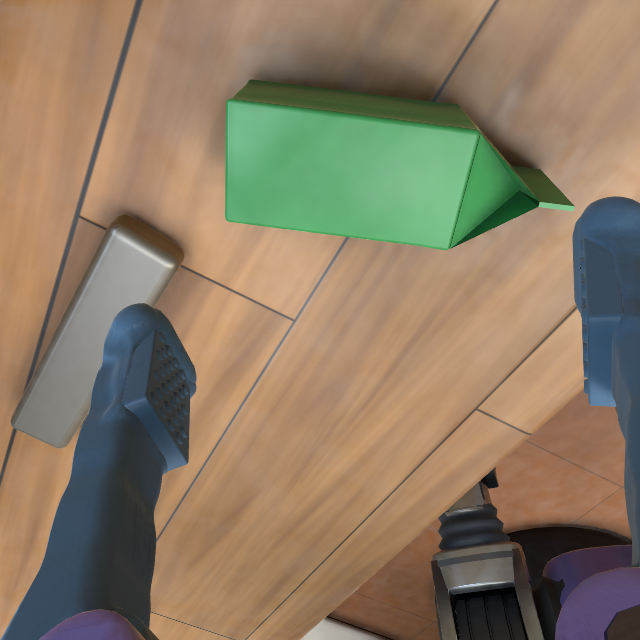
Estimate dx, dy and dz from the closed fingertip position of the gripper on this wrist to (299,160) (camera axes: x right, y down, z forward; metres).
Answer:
(-0.019, -0.057, 0.068)

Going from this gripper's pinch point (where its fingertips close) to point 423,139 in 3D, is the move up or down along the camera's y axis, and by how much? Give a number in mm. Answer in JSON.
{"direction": "up", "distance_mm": 63}

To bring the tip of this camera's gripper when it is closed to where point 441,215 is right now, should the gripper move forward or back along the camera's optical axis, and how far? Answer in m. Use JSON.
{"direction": "forward", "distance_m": 0.076}

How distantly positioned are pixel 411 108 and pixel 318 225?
61 mm

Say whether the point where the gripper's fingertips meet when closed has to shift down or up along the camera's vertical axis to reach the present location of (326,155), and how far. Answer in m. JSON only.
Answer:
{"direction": "up", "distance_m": 0.059}

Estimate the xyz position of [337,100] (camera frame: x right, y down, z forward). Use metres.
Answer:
(0.007, -0.089, 0.211)

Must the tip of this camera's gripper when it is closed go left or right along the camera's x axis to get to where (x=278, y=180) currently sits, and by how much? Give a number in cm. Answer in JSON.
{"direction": "left", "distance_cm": 2.7}

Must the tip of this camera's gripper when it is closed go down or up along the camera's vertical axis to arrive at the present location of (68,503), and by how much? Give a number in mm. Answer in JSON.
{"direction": "down", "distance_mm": 36}

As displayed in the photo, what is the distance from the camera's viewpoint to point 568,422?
4.119 feet

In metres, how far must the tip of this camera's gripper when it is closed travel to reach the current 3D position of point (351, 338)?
0.174

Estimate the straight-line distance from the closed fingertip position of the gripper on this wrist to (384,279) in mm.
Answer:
153

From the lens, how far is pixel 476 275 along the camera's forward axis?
0.918 ft

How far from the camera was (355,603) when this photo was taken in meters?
1.763

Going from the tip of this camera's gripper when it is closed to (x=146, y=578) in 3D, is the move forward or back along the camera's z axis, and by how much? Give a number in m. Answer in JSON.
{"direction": "back", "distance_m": 0.045}

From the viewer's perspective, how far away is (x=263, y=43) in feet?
0.741

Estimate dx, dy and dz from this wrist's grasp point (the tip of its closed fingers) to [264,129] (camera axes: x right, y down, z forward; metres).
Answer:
(-0.032, -0.067, 0.063)

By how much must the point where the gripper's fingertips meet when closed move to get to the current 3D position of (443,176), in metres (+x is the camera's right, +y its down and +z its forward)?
(0.037, -0.051, 0.068)

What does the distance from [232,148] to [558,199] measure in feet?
0.434

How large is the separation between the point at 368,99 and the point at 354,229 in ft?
0.183

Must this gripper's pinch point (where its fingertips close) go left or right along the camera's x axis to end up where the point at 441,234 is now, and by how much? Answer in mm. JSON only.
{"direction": "right", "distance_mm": 40}
